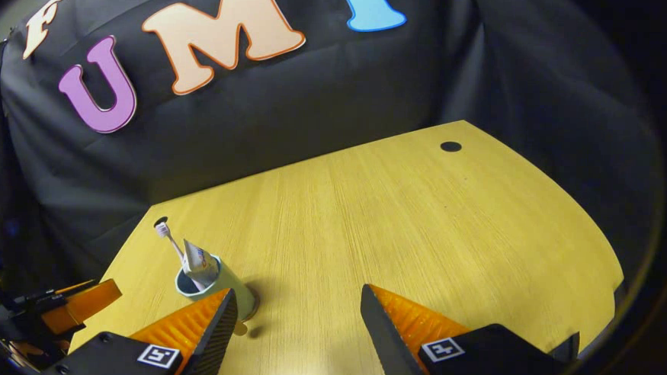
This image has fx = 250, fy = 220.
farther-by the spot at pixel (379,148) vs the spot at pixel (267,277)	26.7 cm.
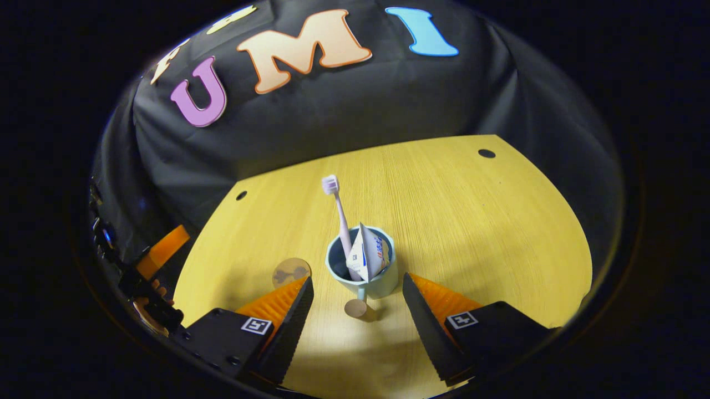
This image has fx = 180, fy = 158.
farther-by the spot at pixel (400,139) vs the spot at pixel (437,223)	25.4 cm.
